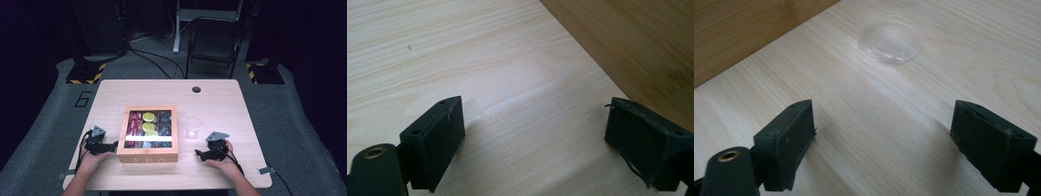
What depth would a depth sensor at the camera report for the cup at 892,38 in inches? 5.5
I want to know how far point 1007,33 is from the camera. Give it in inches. 5.6
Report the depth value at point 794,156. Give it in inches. 2.6
